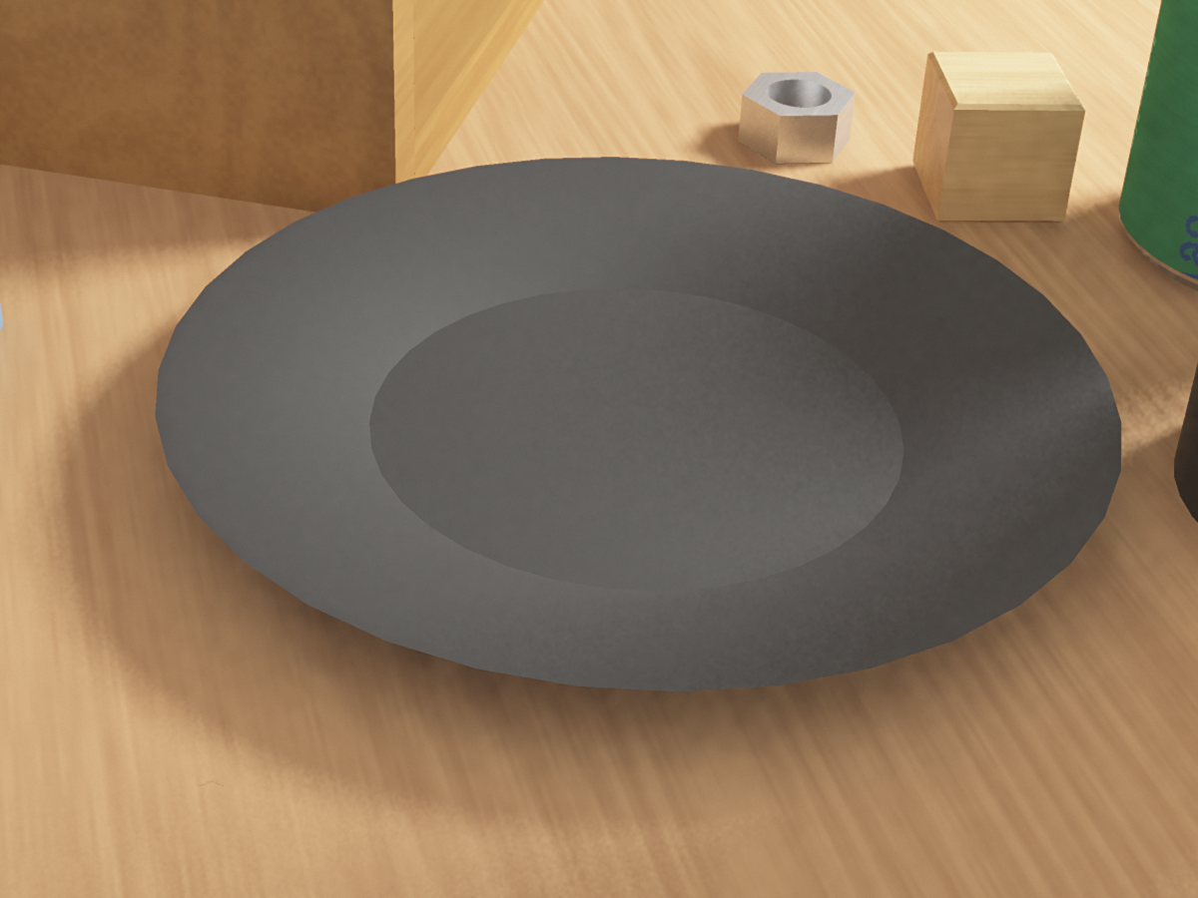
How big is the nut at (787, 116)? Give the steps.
True span ≈ 2.8 cm
Edges: (741, 112), (850, 122)
Span in the image = √((850 − 741)² + (122 − 112)²) = 109 px
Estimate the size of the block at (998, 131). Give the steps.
True span ≈ 4.3 cm
Edges: (998, 52), (998, 222)
Span in the image = 222 − 52 = 170 px
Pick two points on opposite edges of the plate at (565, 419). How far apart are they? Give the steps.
True span ≈ 18.6 cm
Edges: (157, 397), (1121, 450)
Span in the image = √((1121 − 157)² + (450 − 397)²) = 965 px
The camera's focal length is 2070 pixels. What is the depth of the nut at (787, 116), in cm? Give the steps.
Distance = focal length × true span ÷ span in the image = 2070 × 2.8 ÷ 109 = 53.2 cm
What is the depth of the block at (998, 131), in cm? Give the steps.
Distance = focal length × true span ÷ span in the image = 2070 × 4.3 ÷ 170 = 52.4 cm
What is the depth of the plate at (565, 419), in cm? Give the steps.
Distance = focal length × true span ÷ span in the image = 2070 × 18.6 ÷ 965 = 39.9 cm
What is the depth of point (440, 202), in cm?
47.2
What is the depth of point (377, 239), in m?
0.459
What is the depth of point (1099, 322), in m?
0.468
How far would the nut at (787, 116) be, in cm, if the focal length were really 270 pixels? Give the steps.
Distance = focal length × true span ÷ span in the image = 270 × 2.8 ÷ 109 = 6.9 cm
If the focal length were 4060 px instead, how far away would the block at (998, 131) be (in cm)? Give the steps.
Distance = focal length × true span ÷ span in the image = 4060 × 4.3 ÷ 170 = 102.7 cm
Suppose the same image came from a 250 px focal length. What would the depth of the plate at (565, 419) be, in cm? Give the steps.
Distance = focal length × true span ÷ span in the image = 250 × 18.6 ÷ 965 = 4.8 cm
